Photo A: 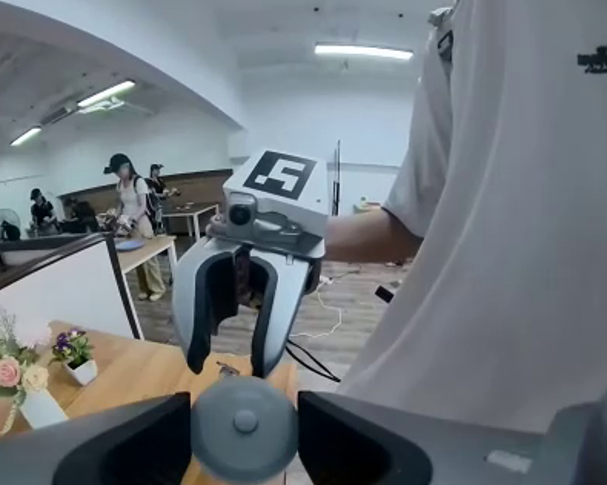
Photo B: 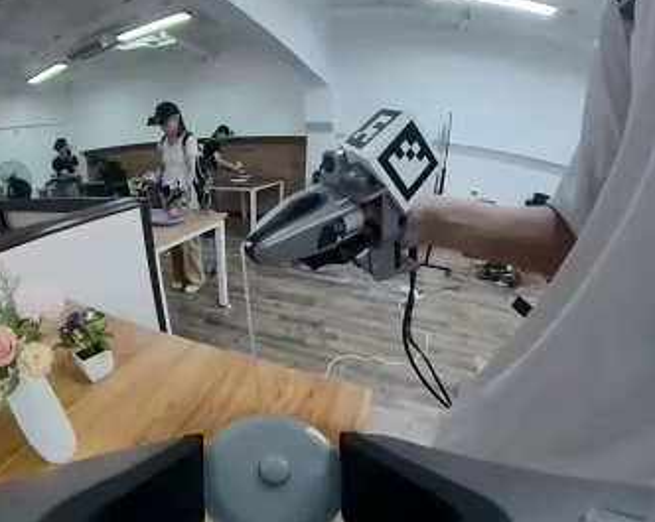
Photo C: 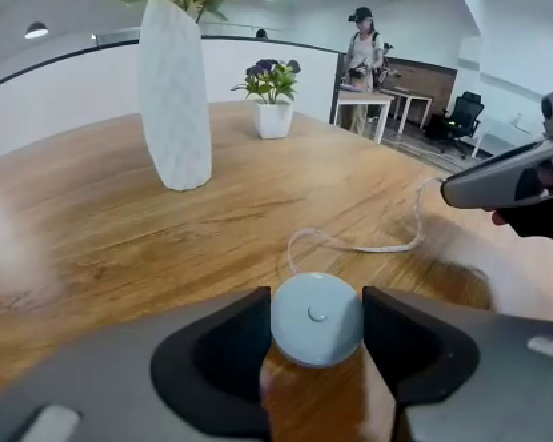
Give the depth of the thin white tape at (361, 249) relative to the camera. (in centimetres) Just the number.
16.5

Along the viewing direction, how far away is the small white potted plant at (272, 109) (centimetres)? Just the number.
32.0

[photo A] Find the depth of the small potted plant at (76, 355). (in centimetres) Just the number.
34.7

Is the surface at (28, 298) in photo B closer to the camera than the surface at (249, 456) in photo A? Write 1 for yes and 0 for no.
0

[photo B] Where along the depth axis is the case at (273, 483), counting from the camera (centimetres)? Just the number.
7.9

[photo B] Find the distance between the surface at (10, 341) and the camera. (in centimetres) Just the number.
19.3

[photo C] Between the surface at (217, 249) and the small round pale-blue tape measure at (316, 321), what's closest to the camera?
small round pale-blue tape measure at (316, 321)

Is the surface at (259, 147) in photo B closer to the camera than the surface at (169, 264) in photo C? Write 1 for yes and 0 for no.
0

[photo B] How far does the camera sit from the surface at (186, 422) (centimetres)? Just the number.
43.1

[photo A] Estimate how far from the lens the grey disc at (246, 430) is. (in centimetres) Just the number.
7.3

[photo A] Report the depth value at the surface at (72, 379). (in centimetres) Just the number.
35.0

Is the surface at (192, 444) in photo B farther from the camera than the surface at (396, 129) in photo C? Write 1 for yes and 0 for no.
0

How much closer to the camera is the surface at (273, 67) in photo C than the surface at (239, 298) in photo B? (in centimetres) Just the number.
214.7

